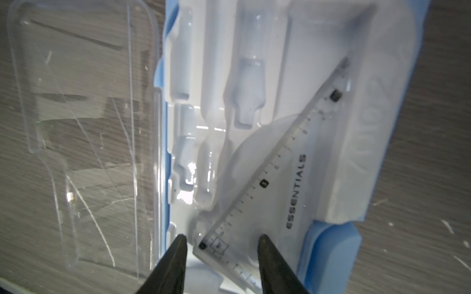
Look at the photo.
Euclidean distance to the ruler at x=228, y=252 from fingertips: 0.6 centimeters
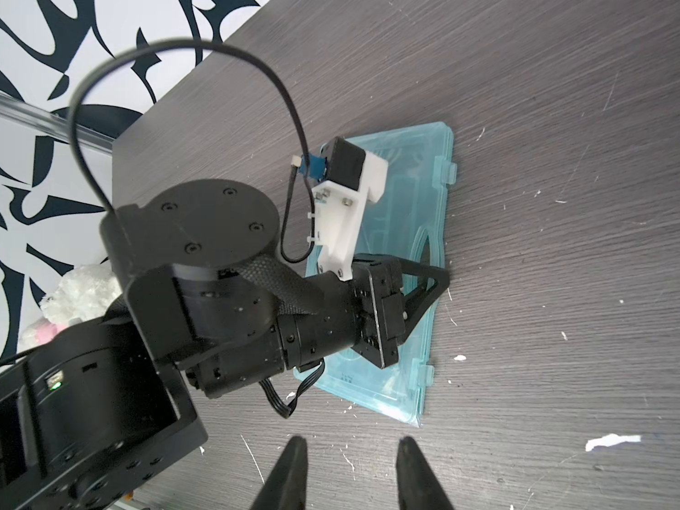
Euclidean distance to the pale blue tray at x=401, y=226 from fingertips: 24.6 centimeters
